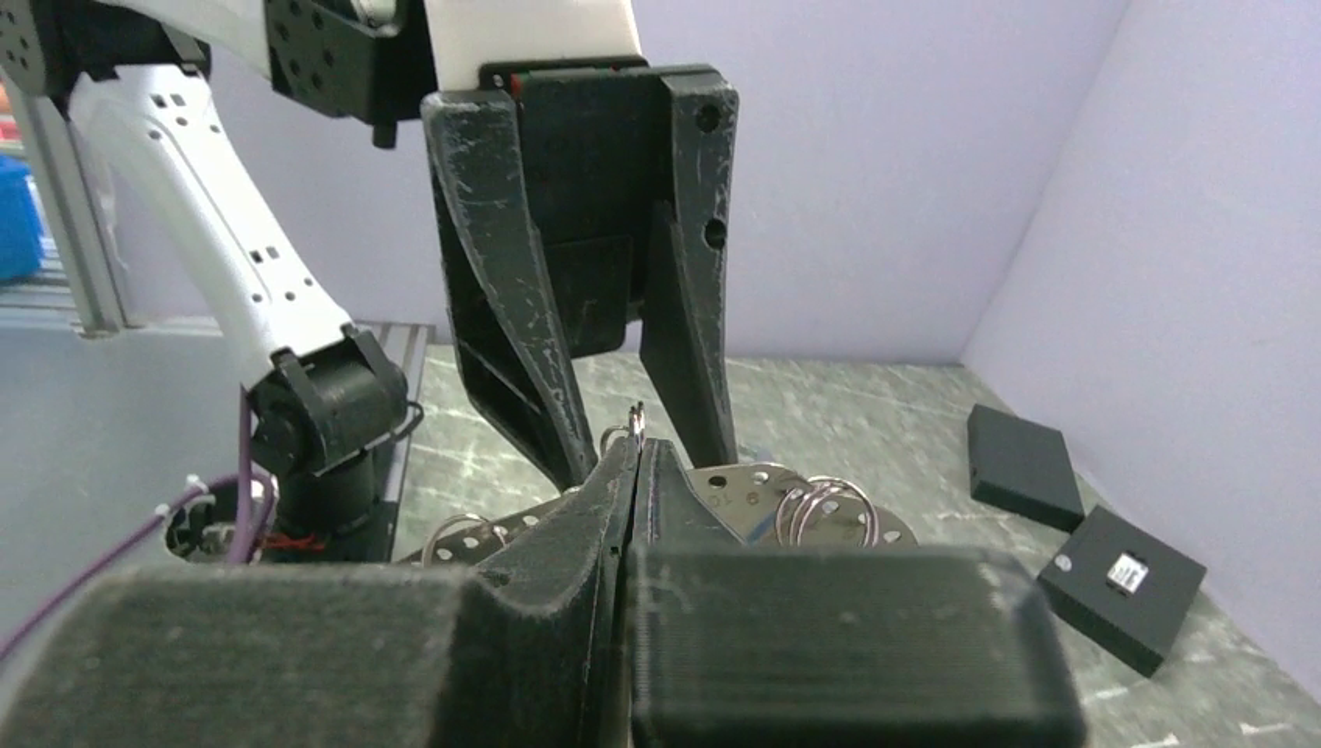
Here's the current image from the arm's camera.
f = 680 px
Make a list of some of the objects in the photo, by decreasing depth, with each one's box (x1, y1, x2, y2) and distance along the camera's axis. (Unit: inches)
1. black box: [967, 404, 1086, 533]; 27.3 in
2. black box: [1037, 506, 1206, 678]; 22.5 in

